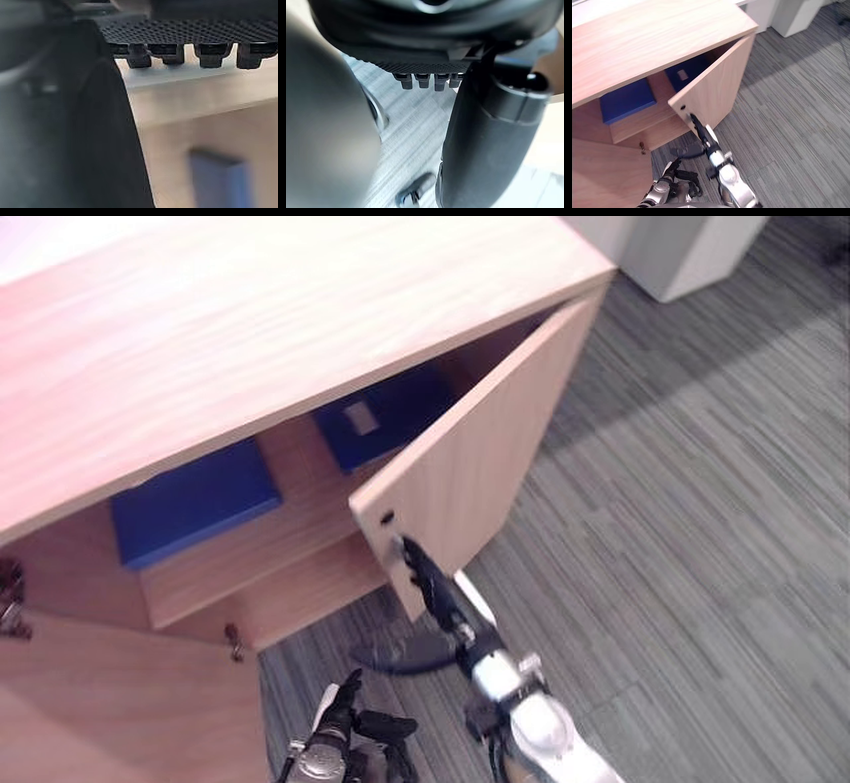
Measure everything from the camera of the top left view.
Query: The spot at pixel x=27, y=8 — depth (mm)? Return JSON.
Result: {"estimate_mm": 51}
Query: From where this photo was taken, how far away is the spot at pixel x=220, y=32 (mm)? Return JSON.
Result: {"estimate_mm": 76}
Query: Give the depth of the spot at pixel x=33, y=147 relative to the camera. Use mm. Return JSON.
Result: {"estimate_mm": 50}
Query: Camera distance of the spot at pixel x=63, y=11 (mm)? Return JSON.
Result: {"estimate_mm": 53}
